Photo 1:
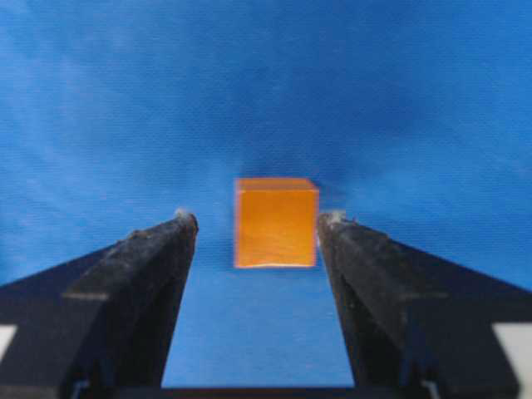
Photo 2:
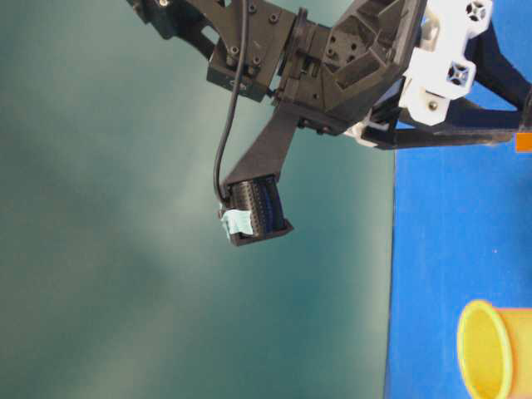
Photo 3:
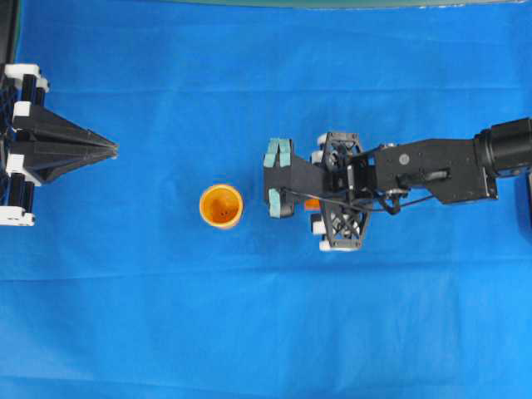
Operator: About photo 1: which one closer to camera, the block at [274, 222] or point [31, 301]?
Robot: Point [31, 301] is closer.
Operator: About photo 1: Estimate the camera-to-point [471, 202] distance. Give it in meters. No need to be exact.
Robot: It's roughly 0.20 m from the lens.
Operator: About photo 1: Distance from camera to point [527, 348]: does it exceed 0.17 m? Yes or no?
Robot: no
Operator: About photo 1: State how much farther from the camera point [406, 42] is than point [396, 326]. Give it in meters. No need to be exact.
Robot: Roughly 0.09 m farther from the camera.
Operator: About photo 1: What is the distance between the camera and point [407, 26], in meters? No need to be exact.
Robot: Point [407, 26] sits about 0.18 m away.
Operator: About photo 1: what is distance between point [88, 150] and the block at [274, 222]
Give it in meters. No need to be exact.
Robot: Roughly 0.07 m in a straight line.
